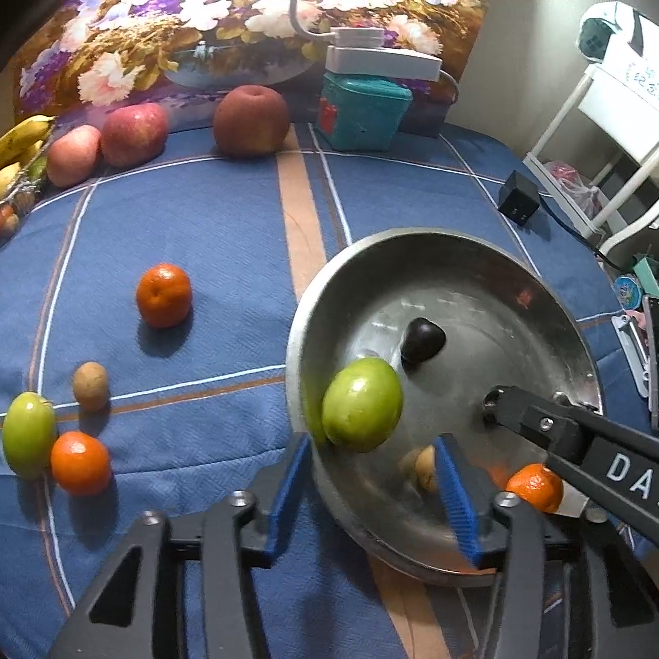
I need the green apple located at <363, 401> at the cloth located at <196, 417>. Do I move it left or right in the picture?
Left.
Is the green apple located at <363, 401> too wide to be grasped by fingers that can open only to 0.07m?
No.
